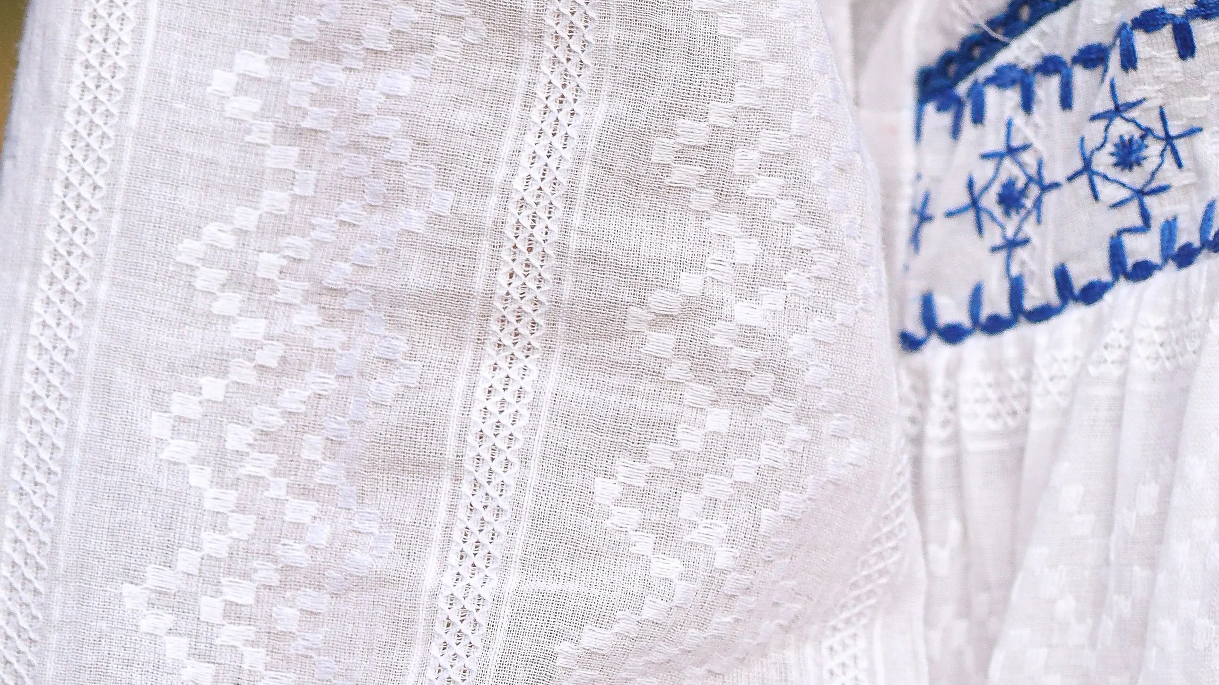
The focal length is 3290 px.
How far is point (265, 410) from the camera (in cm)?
54.8
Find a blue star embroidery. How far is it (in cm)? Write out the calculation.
Position in the image: (1129, 153)
Endpoints: (1115, 209), (1143, 97)
Apparent size = √((1143 − 1115)² + (209 − 97)²) = 115 px
True size ≈ 2.1 cm
Distance = focal length × true size ÷ apparent size = 3290 × 2.1 ÷ 115 = 60.1 cm
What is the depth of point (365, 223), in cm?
54.8
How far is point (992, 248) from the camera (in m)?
0.615
